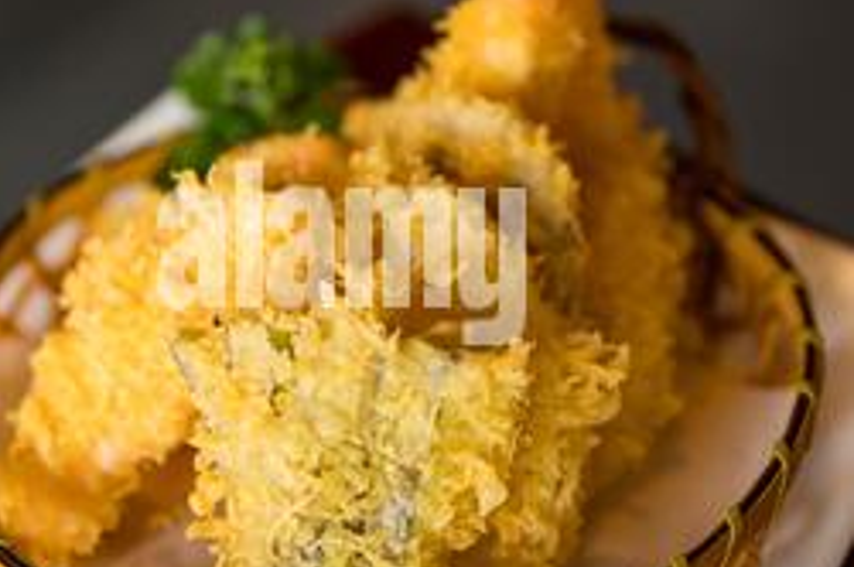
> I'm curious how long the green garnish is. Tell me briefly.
Looks like 2.1 inches.
